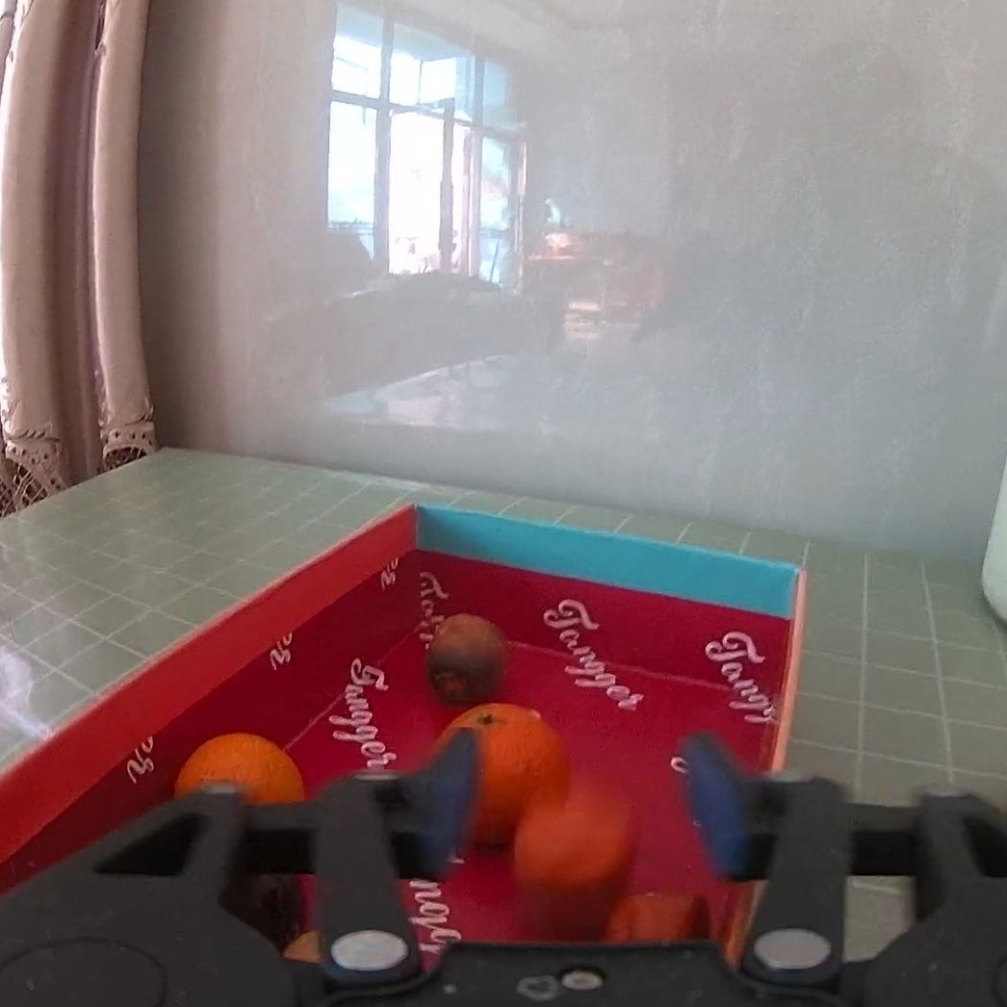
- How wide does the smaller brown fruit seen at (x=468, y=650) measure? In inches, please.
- 1.1 inches.
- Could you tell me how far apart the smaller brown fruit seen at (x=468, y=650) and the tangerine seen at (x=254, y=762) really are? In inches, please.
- 3.7 inches.
